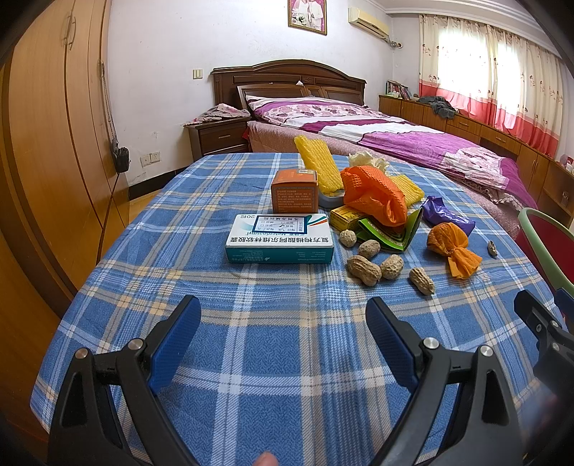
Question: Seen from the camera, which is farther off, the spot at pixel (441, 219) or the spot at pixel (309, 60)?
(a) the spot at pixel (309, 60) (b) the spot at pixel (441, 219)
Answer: a

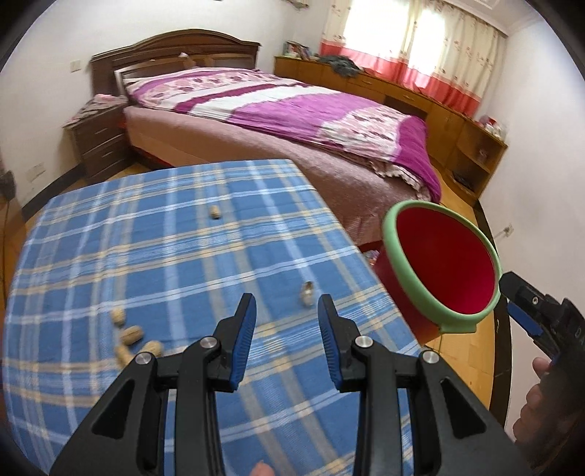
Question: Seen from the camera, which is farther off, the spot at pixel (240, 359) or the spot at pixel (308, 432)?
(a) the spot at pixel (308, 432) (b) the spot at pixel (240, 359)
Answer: a

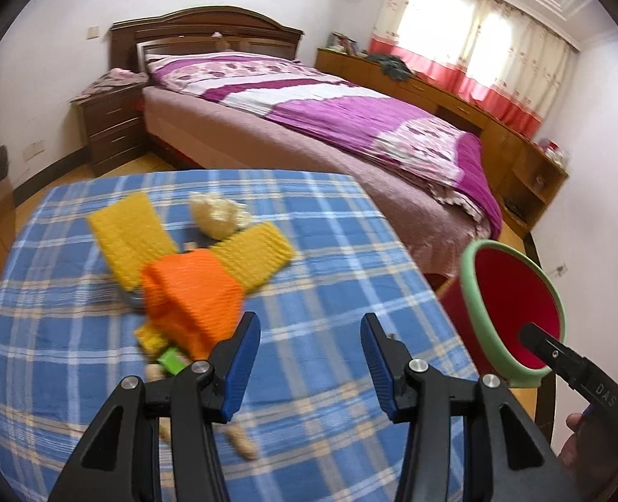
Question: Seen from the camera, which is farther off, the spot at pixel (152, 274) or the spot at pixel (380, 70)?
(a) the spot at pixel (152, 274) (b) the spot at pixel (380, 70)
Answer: b

